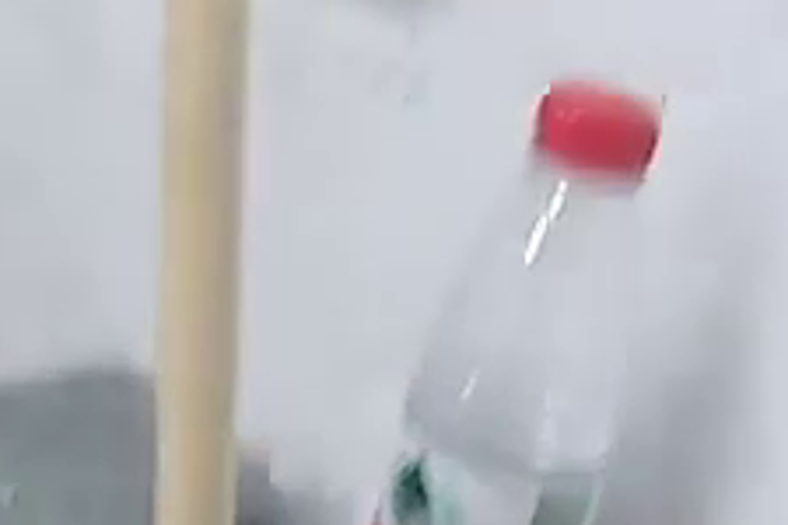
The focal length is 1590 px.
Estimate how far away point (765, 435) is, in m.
0.449
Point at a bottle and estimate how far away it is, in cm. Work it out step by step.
Location: (488, 470)
Opposite edges: (404, 415), (604, 468)
Size in the image = √((604 - 404)² + (468 - 415)²) = 207 px
True size ≈ 5.5 cm
Depth = focal length · true size / size in the image = 1590 · 5.5 / 207 = 42.2 cm
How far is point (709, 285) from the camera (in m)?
0.452
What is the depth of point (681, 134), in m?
0.449
